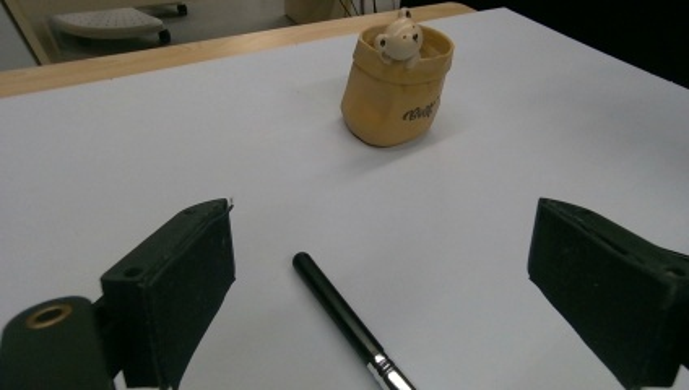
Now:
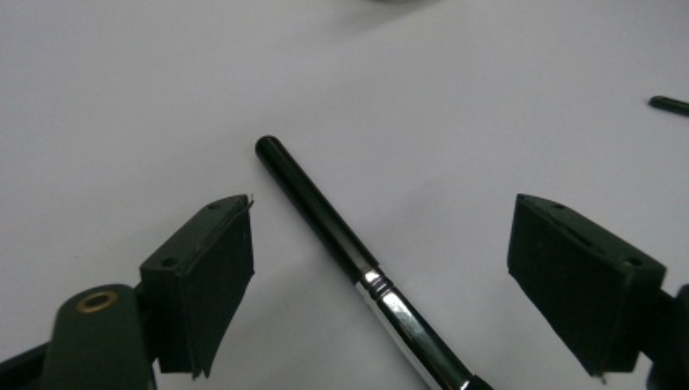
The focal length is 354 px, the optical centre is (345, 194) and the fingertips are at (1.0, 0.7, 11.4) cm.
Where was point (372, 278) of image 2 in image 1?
[380, 360]
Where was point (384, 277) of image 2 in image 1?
[388, 359]
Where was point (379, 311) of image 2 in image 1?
[384, 385]
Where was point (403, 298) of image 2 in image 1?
[402, 375]
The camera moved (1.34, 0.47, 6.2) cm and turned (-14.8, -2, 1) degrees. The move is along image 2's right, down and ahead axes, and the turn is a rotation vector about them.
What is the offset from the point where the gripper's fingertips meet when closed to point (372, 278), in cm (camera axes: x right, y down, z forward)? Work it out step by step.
Same point in image 1: (380, 360)
Lens distortion: small
Without the rotation = (380, 360) rotated by (14.8, 2, -1) degrees = (391, 258)
Shift in y = 258 - 278 = -20 px
Pixels from centre = 258 - 194 = 64 px
Depth = (focal length * move down - pixels from centre * move ahead) / shift = (354 * 0.47 - 64 * 6.2) / (-20) = (166.38 - 396.8) / (-20) = -230.42 / (-20) = 11.5 cm
Right of the camera = (x - centre x) * depth / focal length = (372 - 345) * 11.5 / 354 = 0.9 cm
Down from the camera = (y - centre y) * depth / focal length = (278 - 194) * 11.5 / 354 = 2.7 cm
From the fingertips = (right, down, depth) - fingertips = (0.9, 2.7, 11.5) - (1.0, 0.7, 11.4) = (-0.1, 2.0, 0.1) cm
Between the fingers? no
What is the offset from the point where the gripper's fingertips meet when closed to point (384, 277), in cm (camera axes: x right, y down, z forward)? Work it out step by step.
Same point in image 1: (388, 359)
Lens distortion: small, but the parallax is too slight for a reliable depth
Depth ≈ 12.6 cm
Right of the camera = (x - centre x) * depth / focal length = (384 - 345) * 12.6 / 354 = 1.4 cm
Down from the camera = (y - centre y) * depth / focal length = (277 - 194) * 12.6 / 354 = 3.0 cm
From the fingertips = (right, down, depth) - fingertips = (1.4, 3.0, 12.6) - (1.0, 0.7, 11.4) = (0.4, 2.3, 1.2) cm
Between the fingers? no
